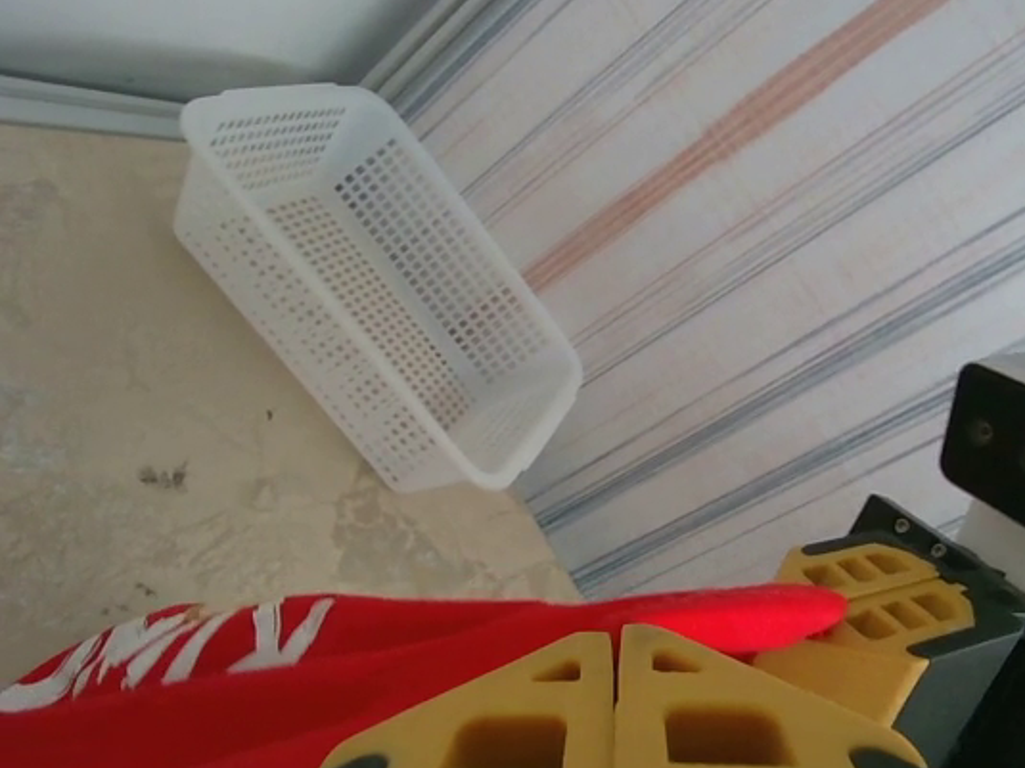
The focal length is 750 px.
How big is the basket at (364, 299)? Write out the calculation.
Real size ~ 35.3 cm
Opposite edges: (218, 96), (532, 463)
Size in pixels = sqrt((532 - 218)**2 + (463 - 96)**2) = 483 px
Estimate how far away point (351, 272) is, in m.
0.711
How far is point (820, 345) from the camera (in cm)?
68.6
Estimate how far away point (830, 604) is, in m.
0.186
